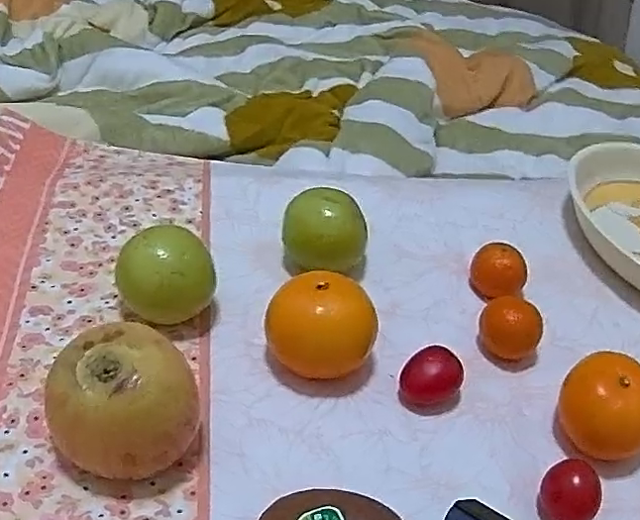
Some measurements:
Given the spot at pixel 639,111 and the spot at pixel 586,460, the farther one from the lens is the spot at pixel 639,111.
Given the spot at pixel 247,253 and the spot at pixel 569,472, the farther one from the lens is the spot at pixel 247,253.
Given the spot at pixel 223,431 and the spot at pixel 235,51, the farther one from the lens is the spot at pixel 235,51.
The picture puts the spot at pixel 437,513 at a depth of 33.1 cm.
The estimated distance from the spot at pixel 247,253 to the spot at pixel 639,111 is 91.2 cm.
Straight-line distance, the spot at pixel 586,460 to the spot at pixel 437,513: 9.6 cm.
